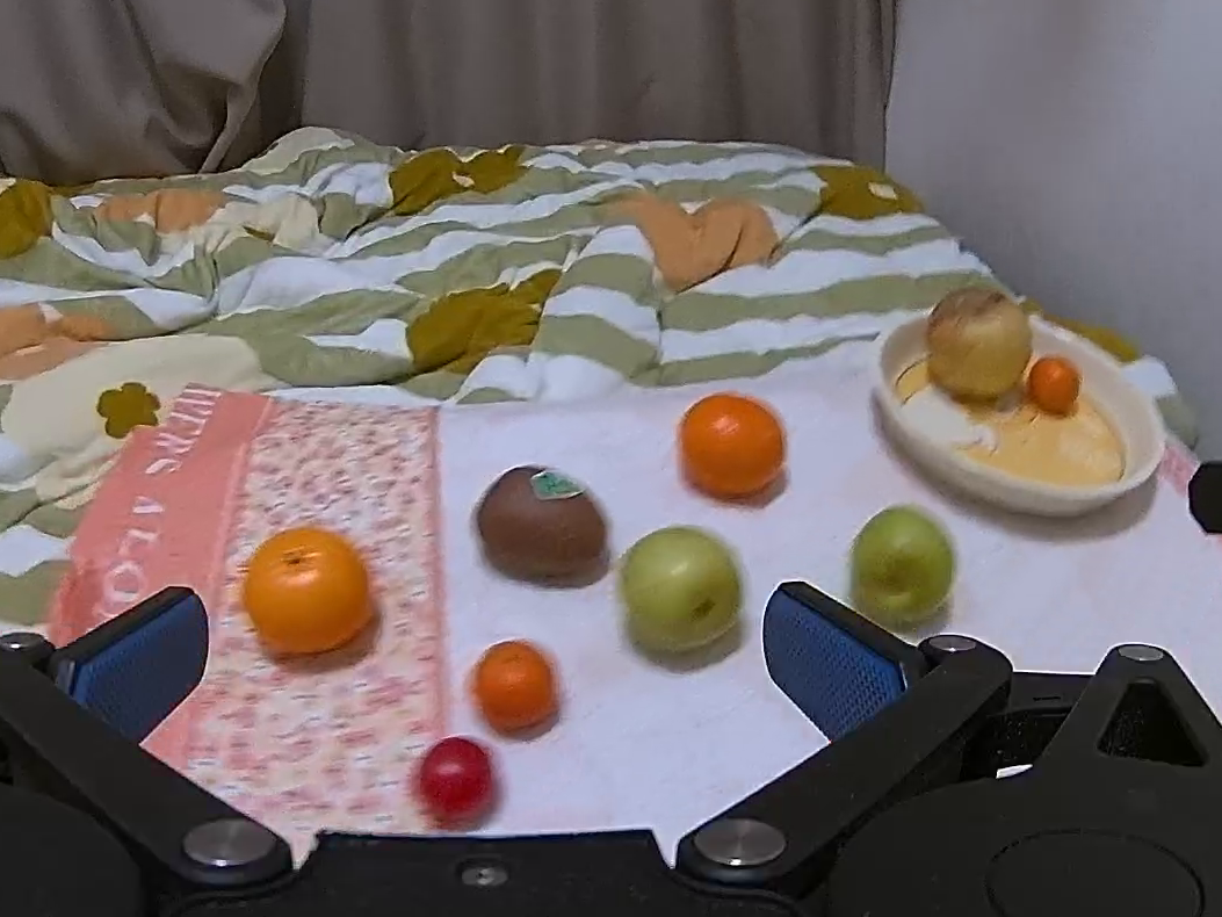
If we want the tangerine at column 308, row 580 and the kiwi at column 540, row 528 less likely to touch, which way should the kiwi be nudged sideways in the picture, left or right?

right

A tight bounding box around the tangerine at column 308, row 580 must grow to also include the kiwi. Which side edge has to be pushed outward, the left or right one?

right

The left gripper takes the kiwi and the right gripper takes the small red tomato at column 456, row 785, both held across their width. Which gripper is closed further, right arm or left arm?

right arm

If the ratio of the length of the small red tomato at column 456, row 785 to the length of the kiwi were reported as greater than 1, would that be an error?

yes

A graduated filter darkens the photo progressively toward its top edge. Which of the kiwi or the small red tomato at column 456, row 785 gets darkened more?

the kiwi

